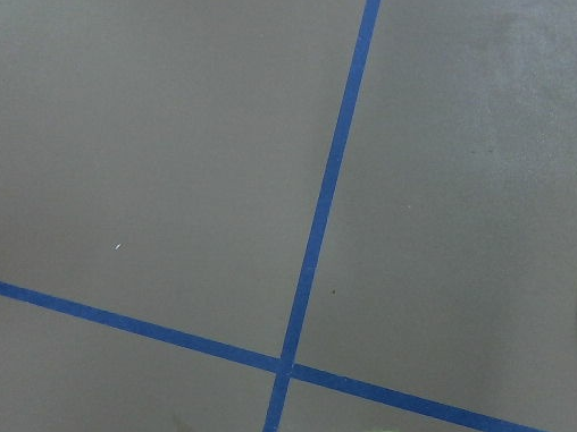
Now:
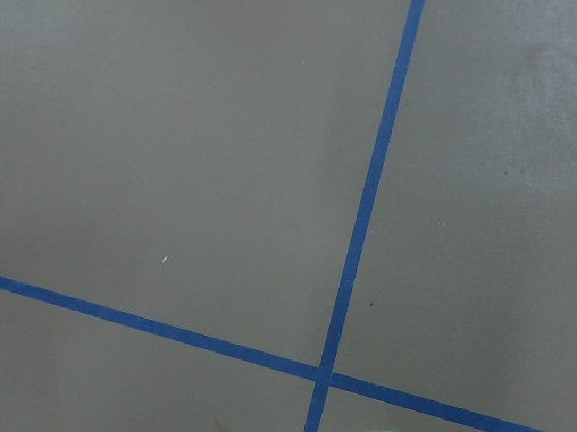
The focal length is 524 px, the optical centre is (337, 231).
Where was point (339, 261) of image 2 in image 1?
[299, 247]
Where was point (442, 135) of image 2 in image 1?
[407, 112]
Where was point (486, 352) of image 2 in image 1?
[453, 340]
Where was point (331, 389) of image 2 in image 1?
[292, 381]
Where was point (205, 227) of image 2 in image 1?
[159, 212]
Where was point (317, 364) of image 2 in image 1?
[278, 355]
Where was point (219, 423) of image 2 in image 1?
[177, 418]
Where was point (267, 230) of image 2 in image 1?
[224, 215]
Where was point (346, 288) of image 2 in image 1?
[308, 275]
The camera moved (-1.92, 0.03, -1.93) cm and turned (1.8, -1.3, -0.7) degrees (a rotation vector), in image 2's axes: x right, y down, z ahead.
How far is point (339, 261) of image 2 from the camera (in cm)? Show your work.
In image 1: (299, 247)
Lens distortion: small
Corrected for the turn = (299, 247) rotated by (-1.8, 1.3, 0.7) degrees = (311, 263)
Shift in x = 311 - 339 = -28 px
Pixels from centre = 311 - 337 = -26 px
Depth = (focal length * move right - pixels from centre * move ahead) / shift = (524 * (-1.92) - (-26) * (-1.93)) / (-28) = (-1006.08 - 50.18) / (-28) = -1056.26 / (-28) = 37.7 cm
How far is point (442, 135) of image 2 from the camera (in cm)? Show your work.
In image 1: (407, 112)
Lens distortion: small
Corrected for the turn = (407, 112) rotated by (-1.8, 1.3, 0.7) degrees = (420, 130)
Shift in x = 420 - 442 = -22 px
Pixels from centre = 420 - 337 = 83 px
Depth = (focal length * move right - pixels from centre * move ahead) / shift = (524 * (-1.92) - 83 * (-1.93)) / (-22) = (-1006.08 - (-160.19)) / (-22) = -845.89 / (-22) = 38.4 cm
